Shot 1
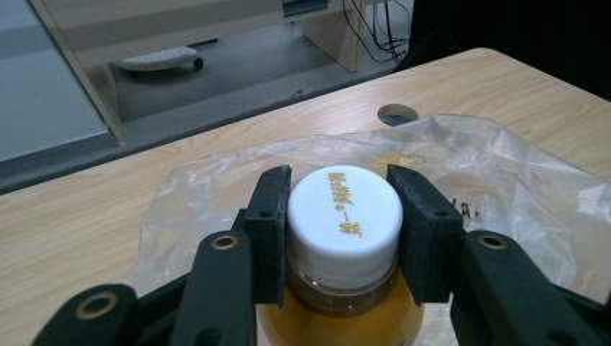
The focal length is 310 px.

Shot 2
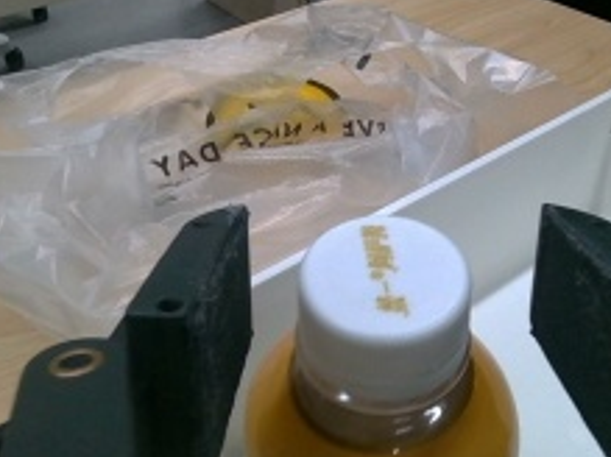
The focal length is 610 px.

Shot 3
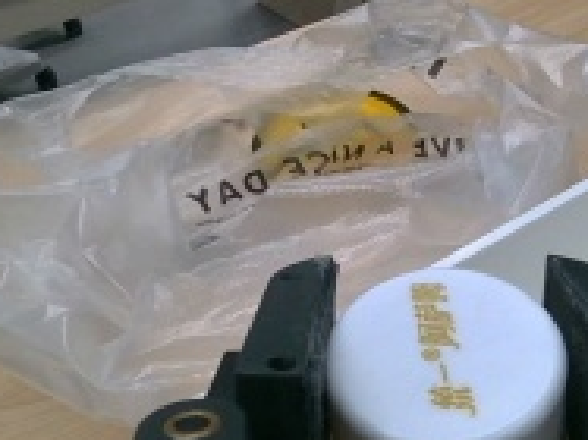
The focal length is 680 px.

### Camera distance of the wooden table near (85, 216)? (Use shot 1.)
Approximately 291 mm.

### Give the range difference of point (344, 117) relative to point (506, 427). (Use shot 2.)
It's 317 mm farther away.

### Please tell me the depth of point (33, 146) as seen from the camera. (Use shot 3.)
About 319 mm from the camera.

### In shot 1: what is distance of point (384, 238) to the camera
About 76 mm from the camera.

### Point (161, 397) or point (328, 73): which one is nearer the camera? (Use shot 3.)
Going with point (161, 397).

